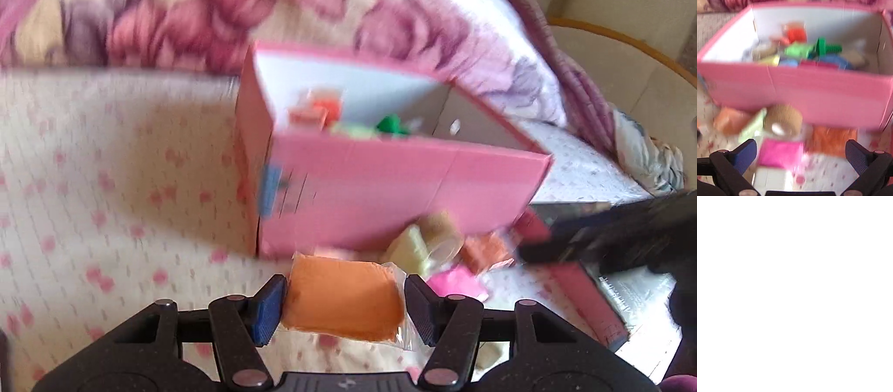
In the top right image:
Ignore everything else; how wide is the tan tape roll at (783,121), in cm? about 5.1 cm
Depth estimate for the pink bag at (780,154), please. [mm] about 216 mm
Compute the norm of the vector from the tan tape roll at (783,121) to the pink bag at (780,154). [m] about 0.043 m
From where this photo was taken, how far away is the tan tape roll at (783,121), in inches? about 8.5 in
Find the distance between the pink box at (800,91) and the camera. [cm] about 20.1 cm
